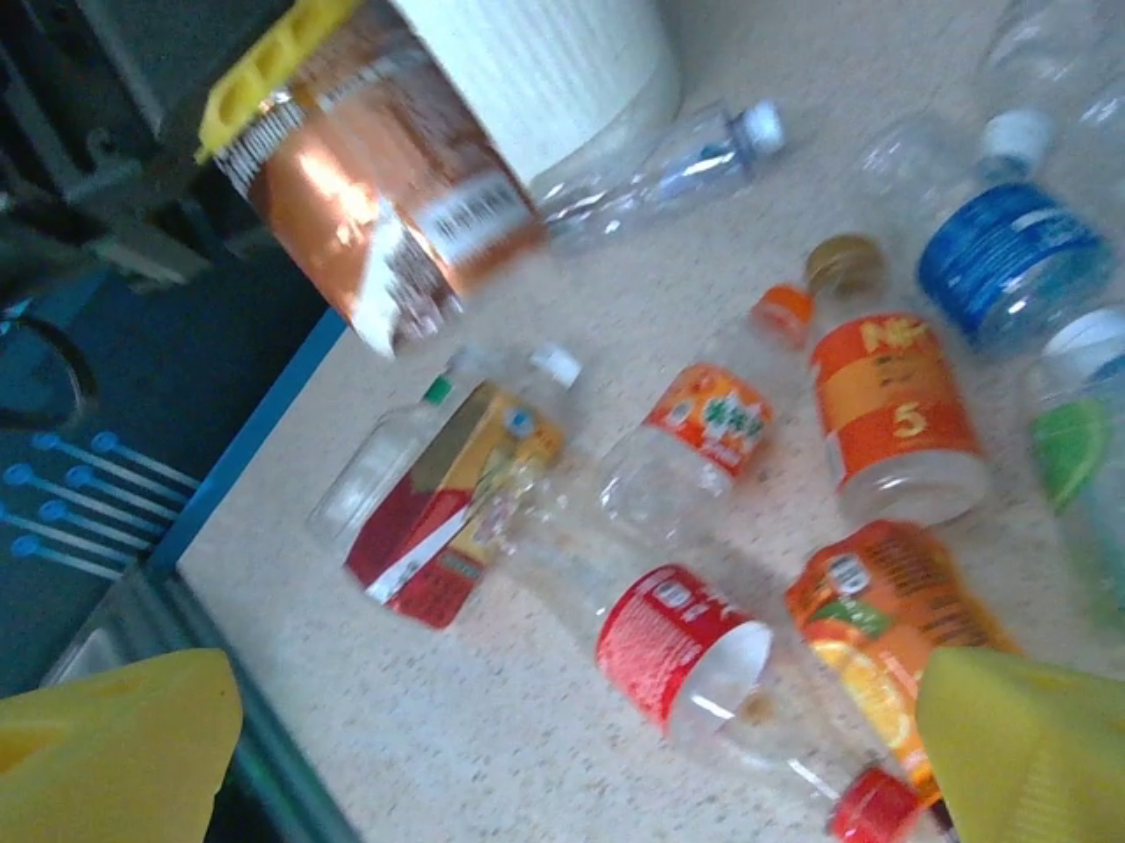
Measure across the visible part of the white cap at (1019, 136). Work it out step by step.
Actual size ≈ 3.1 cm
Opposite edges: (986, 124), (1048, 147)
Size in pixels = √((1048 - 986)² + (147 - 124)²) = 66 px
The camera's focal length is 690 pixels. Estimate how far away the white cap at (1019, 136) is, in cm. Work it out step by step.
Depth = focal length × actual size / size in pixels = 690 × 3.1 / 66 = 32.4 cm
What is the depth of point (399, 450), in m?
0.430
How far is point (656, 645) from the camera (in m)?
0.276
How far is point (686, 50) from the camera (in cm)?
58.8
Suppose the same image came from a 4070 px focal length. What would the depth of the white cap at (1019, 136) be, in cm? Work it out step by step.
Depth = focal length × actual size / size in pixels = 4070 × 3.1 / 66 = 191.2 cm
